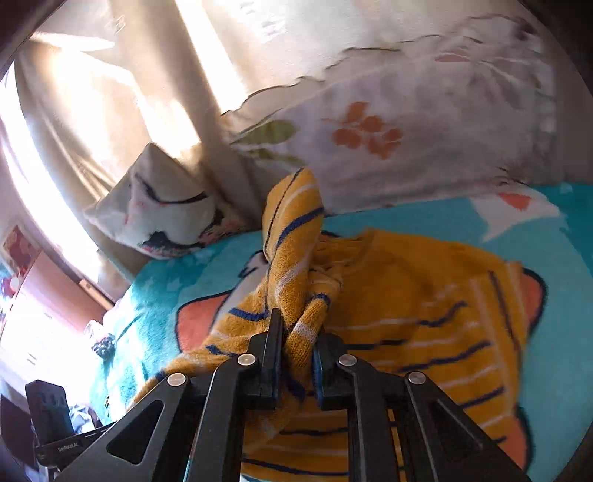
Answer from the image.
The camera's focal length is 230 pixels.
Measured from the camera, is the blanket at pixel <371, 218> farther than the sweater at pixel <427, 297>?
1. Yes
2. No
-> 1. Yes
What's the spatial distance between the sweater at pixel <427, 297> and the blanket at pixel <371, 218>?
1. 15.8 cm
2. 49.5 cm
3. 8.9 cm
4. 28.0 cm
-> 1. 15.8 cm
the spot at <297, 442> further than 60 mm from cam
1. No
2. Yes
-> 2. Yes
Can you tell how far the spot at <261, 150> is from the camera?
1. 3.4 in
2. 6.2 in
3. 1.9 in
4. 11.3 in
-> 4. 11.3 in
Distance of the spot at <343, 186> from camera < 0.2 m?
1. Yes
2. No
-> 2. No
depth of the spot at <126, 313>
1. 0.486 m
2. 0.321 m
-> 1. 0.486 m
